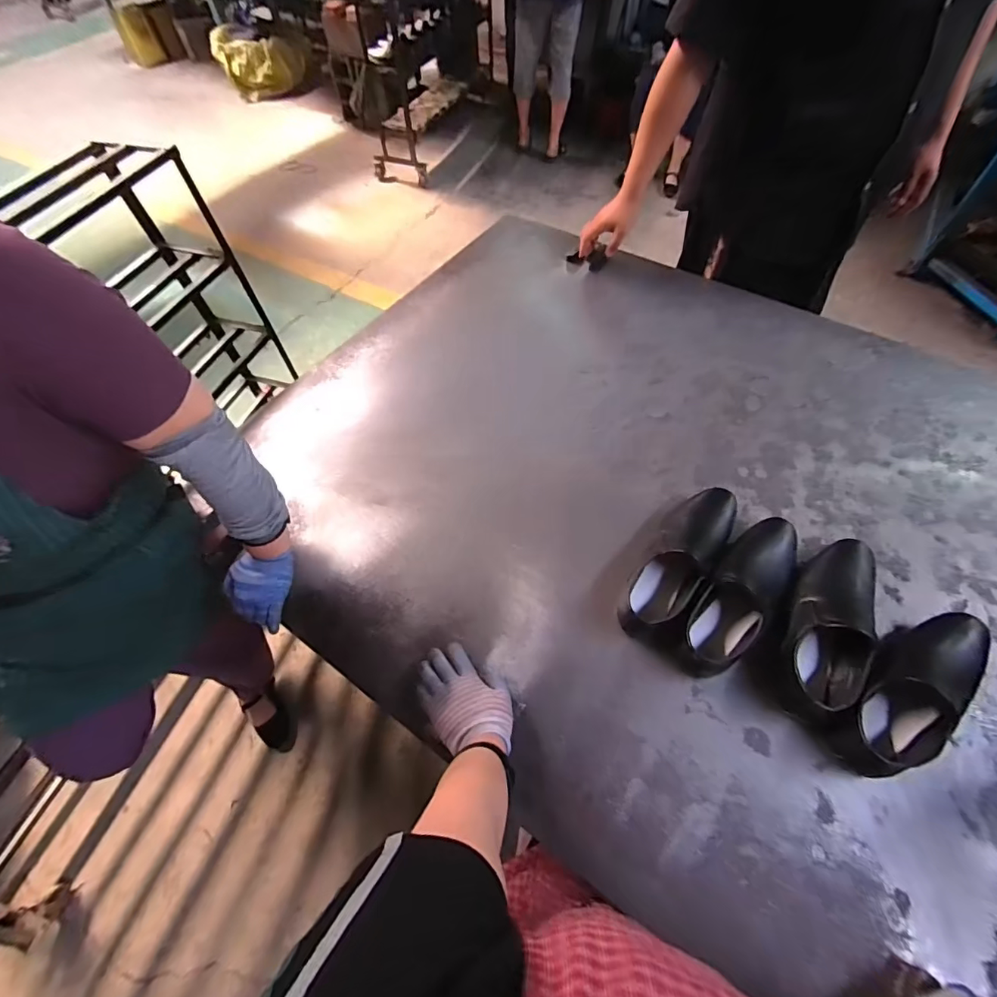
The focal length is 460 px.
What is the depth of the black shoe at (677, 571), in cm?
72.3
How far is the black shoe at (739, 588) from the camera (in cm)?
68.9
